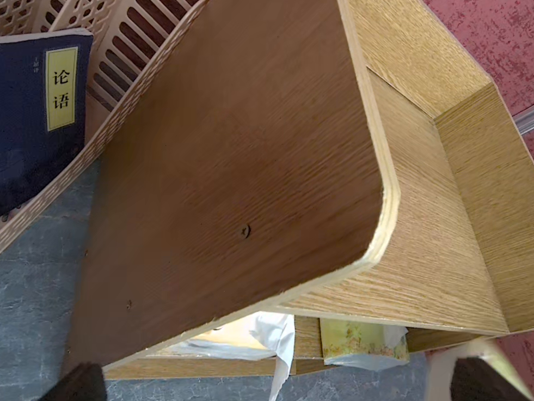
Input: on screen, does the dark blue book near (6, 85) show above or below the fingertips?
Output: In the picture, the dark blue book near (6, 85) is above the fingertips.
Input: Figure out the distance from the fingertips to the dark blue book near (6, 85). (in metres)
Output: approx 0.352 metres
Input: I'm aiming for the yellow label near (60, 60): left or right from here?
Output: Left, as far as I can tell.
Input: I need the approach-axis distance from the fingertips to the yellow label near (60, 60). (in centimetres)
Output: Still 29.6 centimetres.
